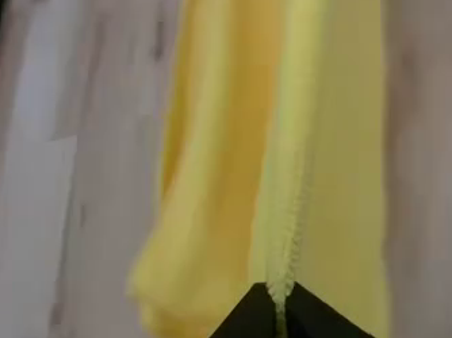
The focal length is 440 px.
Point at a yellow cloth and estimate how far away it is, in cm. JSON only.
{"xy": [260, 114], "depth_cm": 21.0}
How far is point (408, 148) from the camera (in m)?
0.185
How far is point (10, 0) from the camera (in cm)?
32.6
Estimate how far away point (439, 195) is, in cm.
17.6
